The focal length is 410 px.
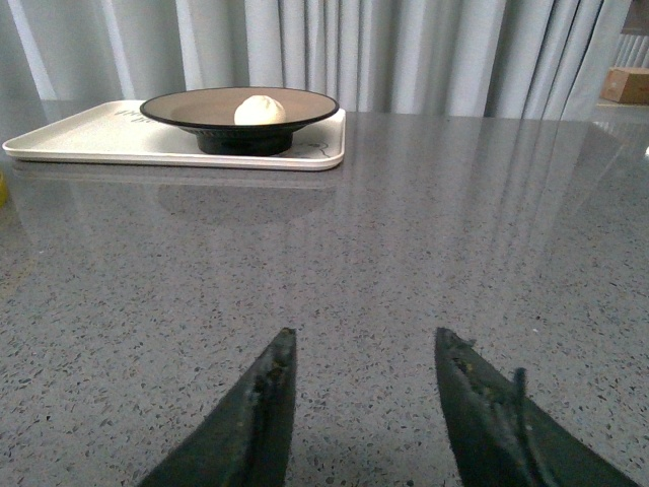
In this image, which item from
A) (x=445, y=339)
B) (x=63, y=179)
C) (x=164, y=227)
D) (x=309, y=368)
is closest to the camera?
(x=445, y=339)

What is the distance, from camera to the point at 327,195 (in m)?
0.381

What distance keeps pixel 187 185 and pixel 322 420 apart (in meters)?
0.296

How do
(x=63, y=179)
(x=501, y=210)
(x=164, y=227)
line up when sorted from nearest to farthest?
(x=164, y=227), (x=501, y=210), (x=63, y=179)

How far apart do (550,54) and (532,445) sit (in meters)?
0.724

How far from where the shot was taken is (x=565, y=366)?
0.198 m

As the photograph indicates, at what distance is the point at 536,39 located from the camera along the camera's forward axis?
24.30 inches

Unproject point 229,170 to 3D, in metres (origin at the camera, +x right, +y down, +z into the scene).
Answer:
(-0.102, -0.083, 0.431)

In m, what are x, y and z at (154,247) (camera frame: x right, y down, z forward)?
(-0.124, -0.001, 0.292)

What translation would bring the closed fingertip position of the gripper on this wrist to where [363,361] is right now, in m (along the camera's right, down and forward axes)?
(0.011, 0.033, 0.099)

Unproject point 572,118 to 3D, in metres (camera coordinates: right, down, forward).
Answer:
(0.422, -0.222, 0.682)

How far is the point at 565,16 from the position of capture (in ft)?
1.943

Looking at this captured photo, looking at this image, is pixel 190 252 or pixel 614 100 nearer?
pixel 190 252

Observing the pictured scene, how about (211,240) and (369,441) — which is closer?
(369,441)

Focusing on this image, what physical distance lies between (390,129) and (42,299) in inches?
19.56

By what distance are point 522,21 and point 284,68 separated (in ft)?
1.246

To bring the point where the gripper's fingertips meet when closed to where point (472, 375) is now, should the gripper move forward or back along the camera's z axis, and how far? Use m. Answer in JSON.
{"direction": "back", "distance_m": 0.019}

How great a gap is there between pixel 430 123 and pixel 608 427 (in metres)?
0.550

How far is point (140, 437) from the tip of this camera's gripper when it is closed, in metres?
0.116

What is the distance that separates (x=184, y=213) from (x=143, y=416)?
0.202 metres

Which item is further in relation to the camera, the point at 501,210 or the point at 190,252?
the point at 501,210

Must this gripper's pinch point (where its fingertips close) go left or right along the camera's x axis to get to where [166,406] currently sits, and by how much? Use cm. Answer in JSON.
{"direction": "left", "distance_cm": 7.7}

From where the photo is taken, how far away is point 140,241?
29.8 centimetres

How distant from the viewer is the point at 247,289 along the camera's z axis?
24.9 cm

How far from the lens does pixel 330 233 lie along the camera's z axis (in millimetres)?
315

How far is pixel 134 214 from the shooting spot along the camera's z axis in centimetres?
33.9

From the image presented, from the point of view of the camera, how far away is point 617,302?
244 millimetres
